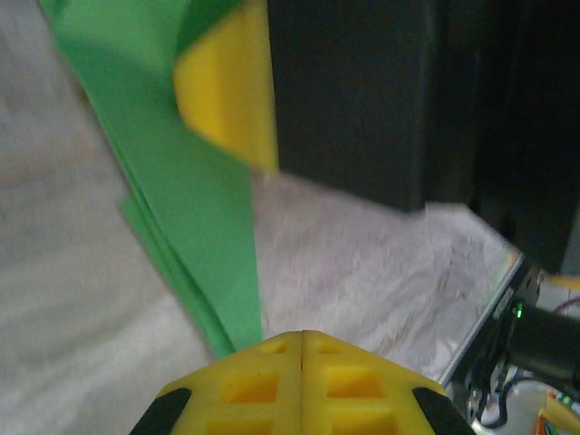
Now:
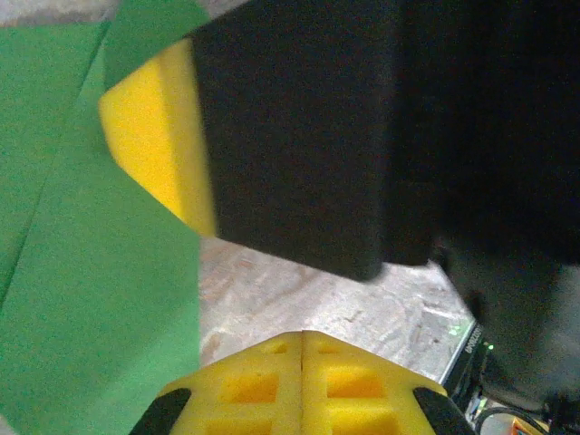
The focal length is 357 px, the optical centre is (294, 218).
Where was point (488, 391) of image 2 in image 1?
[515, 359]
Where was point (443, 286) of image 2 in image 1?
[472, 237]
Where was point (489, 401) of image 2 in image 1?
[517, 369]
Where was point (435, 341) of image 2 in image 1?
[462, 295]
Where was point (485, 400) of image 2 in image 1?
[512, 368]
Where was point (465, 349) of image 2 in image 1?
[492, 315]
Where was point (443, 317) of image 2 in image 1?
[471, 273]
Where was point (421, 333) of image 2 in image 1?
[449, 280]
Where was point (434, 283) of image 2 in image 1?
[463, 233]
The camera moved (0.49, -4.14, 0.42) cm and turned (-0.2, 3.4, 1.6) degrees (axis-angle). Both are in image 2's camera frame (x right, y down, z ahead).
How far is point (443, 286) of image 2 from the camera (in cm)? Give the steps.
Match in image 1: (472, 237)
Lens distortion: small
Corrected for the turn = (472, 237) rotated by (0.2, -3.4, -1.6) degrees = (447, 231)
Disparity in y = 231 − 286 = -55 px
Pixels from centre = 231 − 218 = 13 px
Depth = (focal length × move down − pixels from centre × move ahead) ÷ disparity = (357 × (-4.14) − 13 × 0.42) ÷ (-55) = (-1477.98 − 5.46) ÷ (-55) = -1483.44 ÷ (-55) = 27.0 cm
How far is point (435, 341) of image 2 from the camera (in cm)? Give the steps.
Match in image 1: (462, 295)
Lens distortion: small
Corrected for the turn = (462, 295) rotated by (0.2, -3.4, -1.6) degrees = (439, 287)
Disparity in y = 287 − 341 = -54 px
Pixels from centre = 287 − 218 = 69 px
Depth = (focal length × move down − pixels from centre × move ahead) ÷ disparity = (357 × (-4.14) − 69 × 0.42) ÷ (-54) = (-1477.98 − 28.98) ÷ (-54) = -1506.96 ÷ (-54) = 27.9 cm
